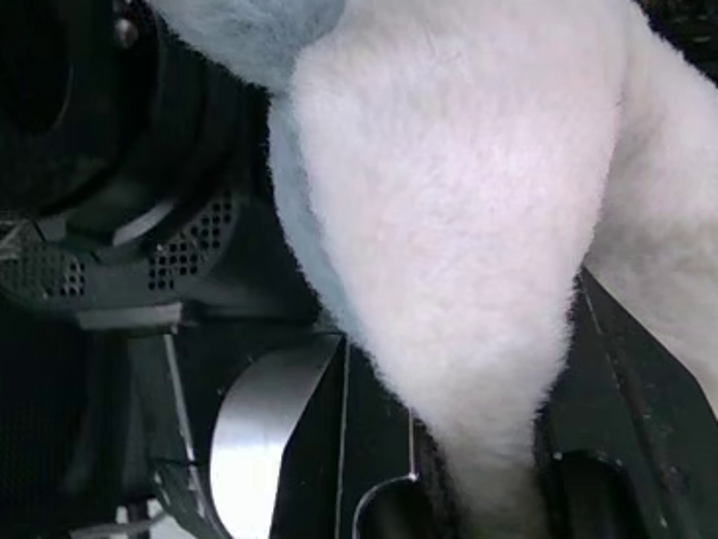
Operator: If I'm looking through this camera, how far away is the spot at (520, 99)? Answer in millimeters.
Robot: 63 mm
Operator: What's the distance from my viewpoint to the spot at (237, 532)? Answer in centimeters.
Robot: 28.2 cm
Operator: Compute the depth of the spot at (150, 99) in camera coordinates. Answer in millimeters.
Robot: 173 mm
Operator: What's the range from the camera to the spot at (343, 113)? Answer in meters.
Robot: 0.063 m
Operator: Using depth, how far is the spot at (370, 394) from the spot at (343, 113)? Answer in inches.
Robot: 1.0 in
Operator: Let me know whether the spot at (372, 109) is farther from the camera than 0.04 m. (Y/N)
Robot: Y
